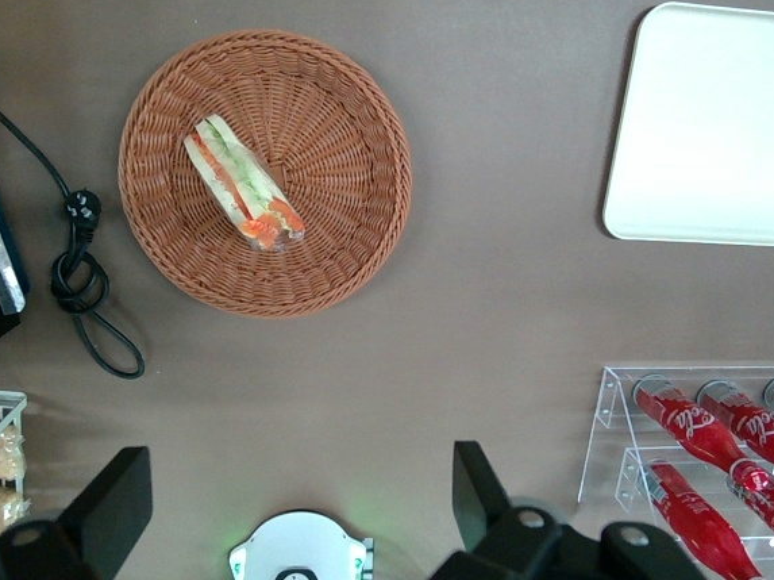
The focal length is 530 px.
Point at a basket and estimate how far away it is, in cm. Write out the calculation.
Pixel: (346, 93)
Endpoints: (118, 173), (411, 173)
Span in pixels = 411 - 118 = 293 px
True span ~ 29.6 cm
Depth = focal length * true span / span in pixels = 530 * 29.6 / 293 = 53.5 cm
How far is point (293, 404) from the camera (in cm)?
66.6
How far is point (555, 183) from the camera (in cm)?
62.0
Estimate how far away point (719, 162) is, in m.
0.630
